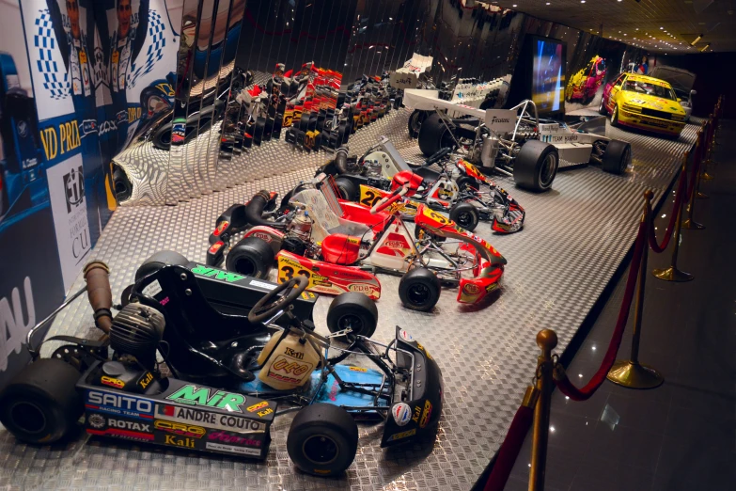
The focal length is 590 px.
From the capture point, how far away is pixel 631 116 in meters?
14.8

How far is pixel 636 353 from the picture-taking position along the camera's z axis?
4164 mm

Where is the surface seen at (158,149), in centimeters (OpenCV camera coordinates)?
(-200, -92, 565)

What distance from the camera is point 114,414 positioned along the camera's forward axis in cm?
277

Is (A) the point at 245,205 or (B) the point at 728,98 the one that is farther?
(B) the point at 728,98

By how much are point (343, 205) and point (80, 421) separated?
3.40 m

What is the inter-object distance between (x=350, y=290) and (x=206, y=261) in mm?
1225

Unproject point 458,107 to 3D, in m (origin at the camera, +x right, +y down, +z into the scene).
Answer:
(1.26, -1.92, 8.24)

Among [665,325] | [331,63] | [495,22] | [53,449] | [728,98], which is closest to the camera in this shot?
[53,449]

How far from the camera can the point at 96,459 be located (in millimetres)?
2768

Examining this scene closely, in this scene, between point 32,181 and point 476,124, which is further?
point 476,124

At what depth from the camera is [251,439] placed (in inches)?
110

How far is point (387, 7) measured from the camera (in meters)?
9.16

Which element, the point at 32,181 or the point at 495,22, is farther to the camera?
the point at 495,22

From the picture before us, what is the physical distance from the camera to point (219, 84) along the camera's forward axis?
6.09 metres

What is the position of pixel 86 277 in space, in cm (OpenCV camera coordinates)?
(-161, 18, 338)

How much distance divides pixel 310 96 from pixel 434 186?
2.22 meters

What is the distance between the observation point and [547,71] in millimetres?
14852

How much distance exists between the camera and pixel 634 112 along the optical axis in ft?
48.1

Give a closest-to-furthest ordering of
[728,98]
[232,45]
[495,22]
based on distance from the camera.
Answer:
1. [232,45]
2. [495,22]
3. [728,98]

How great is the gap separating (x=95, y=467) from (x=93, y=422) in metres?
0.20

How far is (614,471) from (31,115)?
371 cm

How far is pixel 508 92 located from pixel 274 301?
12531mm
